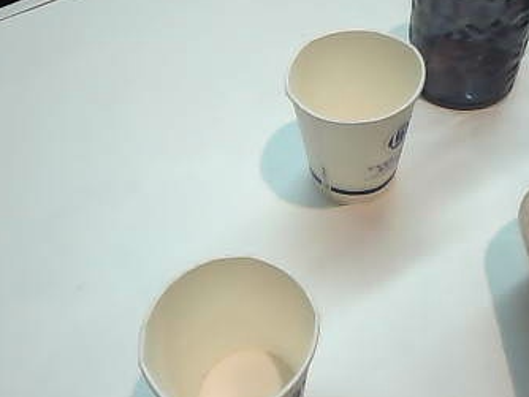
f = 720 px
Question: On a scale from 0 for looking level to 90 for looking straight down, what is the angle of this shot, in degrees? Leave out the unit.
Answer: 54

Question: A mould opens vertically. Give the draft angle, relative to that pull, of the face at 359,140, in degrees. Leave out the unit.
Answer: 7

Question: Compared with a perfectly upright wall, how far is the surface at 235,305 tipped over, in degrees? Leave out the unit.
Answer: 5

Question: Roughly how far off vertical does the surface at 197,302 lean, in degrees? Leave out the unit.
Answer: 7

